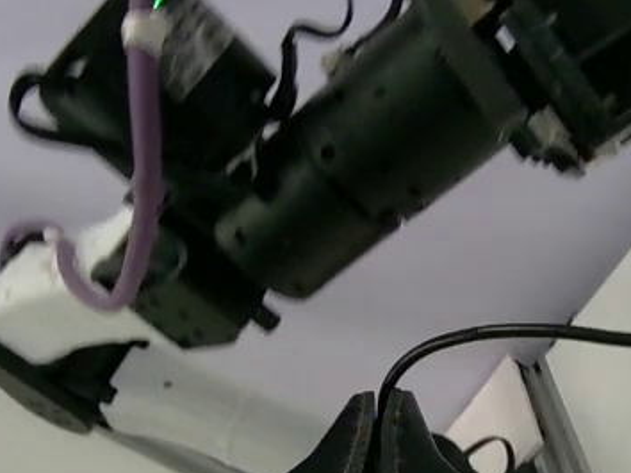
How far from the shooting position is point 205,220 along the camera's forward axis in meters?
0.275

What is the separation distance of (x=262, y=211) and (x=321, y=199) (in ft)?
0.075

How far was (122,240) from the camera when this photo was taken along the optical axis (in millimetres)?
321

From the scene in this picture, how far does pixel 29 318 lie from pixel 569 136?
0.355 metres

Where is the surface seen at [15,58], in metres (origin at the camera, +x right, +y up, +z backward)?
(-0.258, 0.152, -0.670)

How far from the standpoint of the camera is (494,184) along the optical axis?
710 millimetres

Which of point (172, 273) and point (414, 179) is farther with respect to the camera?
point (172, 273)

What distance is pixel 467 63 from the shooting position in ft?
0.678

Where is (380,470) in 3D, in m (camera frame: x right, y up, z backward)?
(0.009, -0.034, -0.099)

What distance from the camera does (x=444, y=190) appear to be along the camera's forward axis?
0.813 feet

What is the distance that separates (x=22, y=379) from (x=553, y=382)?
1.439ft

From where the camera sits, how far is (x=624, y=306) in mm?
588

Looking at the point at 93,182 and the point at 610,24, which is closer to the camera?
the point at 610,24

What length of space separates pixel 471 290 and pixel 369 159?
0.536 metres

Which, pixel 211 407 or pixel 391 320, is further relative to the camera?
pixel 391 320

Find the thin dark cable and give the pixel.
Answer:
(549, 334)

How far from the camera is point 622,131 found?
203 mm

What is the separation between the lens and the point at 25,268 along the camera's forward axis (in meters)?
0.438
